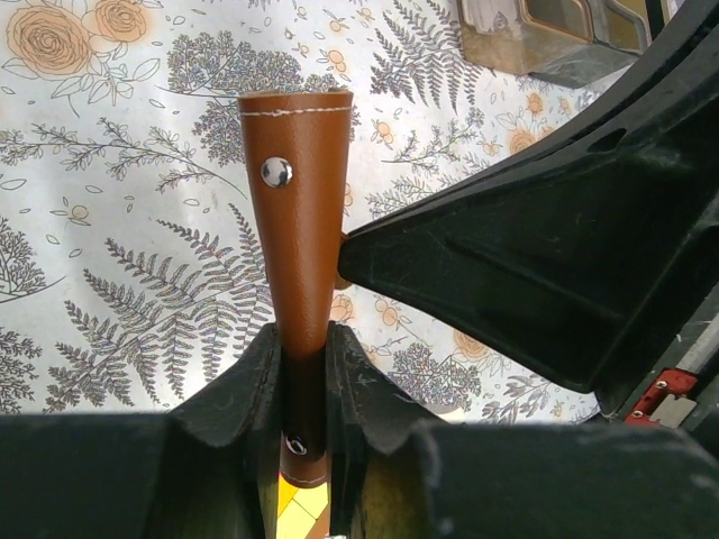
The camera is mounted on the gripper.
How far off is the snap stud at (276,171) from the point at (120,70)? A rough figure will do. 21cm
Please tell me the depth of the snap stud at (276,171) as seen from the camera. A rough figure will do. 10cm
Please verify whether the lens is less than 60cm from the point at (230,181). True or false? True
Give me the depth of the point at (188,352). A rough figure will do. 25cm
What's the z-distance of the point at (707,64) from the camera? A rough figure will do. 11cm
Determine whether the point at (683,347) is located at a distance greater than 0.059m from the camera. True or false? True
